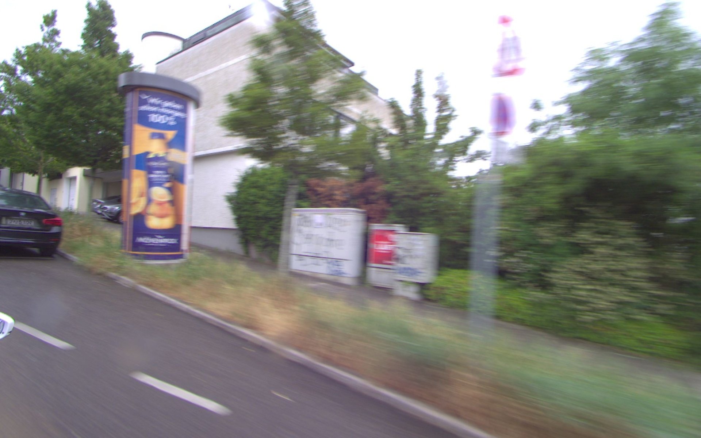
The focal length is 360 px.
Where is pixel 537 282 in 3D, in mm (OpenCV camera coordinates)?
(3532, 982, 6864)

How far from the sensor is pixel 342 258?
28.6 feet

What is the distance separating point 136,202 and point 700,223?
34.9 ft

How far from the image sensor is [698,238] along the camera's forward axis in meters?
6.54

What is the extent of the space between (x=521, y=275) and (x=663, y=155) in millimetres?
3072

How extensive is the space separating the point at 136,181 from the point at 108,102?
4.40 m

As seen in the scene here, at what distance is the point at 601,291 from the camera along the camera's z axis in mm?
6155

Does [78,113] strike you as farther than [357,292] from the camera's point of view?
Yes

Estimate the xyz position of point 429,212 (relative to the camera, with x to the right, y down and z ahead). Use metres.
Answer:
(1.75, -0.35, 8.15)

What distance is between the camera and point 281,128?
18.9ft

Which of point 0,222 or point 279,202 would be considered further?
point 279,202

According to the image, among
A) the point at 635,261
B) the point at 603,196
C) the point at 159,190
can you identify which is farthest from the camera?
the point at 159,190

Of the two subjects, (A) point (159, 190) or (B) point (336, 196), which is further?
(B) point (336, 196)

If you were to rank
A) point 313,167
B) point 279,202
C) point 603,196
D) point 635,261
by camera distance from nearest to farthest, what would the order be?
point 313,167, point 635,261, point 603,196, point 279,202

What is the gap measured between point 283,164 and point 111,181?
21185 millimetres

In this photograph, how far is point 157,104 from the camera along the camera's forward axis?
7607 millimetres

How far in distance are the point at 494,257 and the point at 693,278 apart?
3435 mm

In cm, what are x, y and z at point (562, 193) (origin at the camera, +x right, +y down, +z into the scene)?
(359, -57, 615)

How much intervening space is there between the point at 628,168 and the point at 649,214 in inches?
88.5

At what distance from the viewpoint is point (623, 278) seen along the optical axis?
19.3 ft

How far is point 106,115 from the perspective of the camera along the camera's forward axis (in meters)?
10.3

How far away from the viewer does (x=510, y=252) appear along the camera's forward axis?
23.7 feet

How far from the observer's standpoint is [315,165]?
5197 millimetres
